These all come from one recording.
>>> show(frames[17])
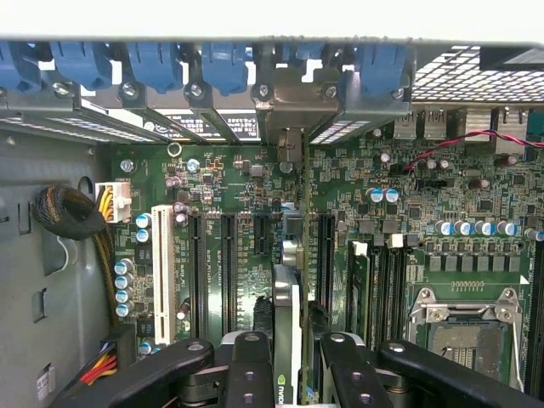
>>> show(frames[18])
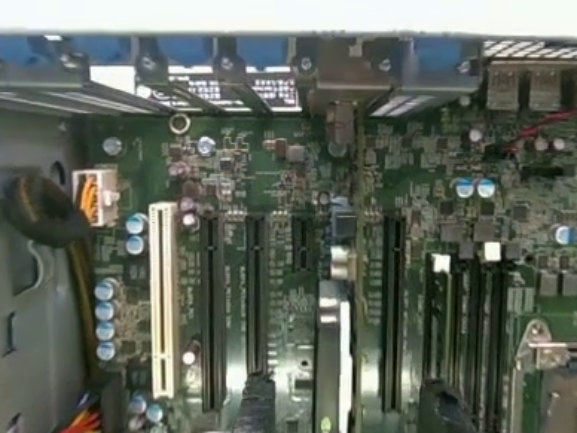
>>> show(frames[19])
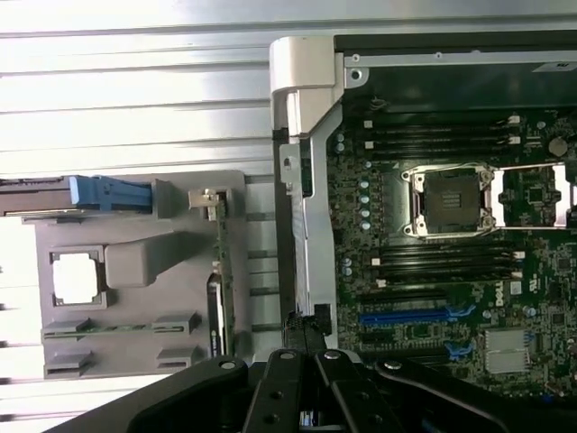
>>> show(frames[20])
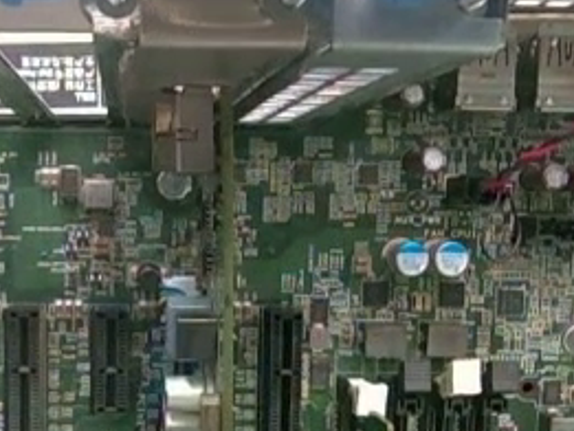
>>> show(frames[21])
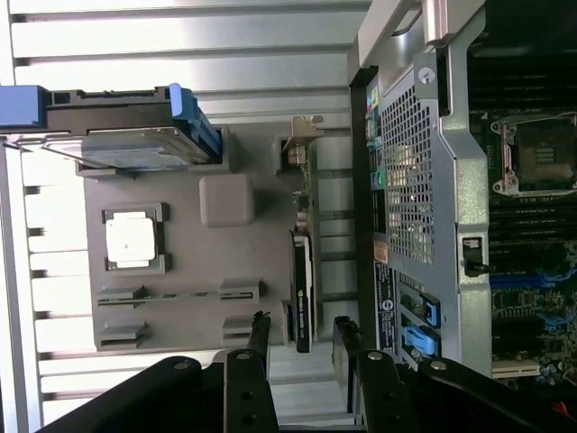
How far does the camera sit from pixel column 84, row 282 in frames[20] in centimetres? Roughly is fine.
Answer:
The camera sees pixel column 84, row 282 in frames[20] at a depth of 20 cm.
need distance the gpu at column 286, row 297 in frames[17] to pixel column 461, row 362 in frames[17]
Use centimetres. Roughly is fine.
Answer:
The gpu at column 286, row 297 in frames[17] and pixel column 461, row 362 in frames[17] sit about 16 cm from each other.
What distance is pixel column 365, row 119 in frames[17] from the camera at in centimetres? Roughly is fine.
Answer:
The distance from the camera to pixel column 365, row 119 in frames[17] comes out to 11 cm.
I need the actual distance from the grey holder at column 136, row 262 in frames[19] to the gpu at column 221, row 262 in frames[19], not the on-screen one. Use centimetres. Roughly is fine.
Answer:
The grey holder at column 136, row 262 in frames[19] and the gpu at column 221, row 262 in frames[19] are 8 cm apart.
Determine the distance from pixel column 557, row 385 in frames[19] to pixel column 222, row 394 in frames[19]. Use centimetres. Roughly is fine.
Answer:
From pixel column 557, row 385 in frames[19] to pixel column 222, row 394 in frames[19] it is 44 cm.
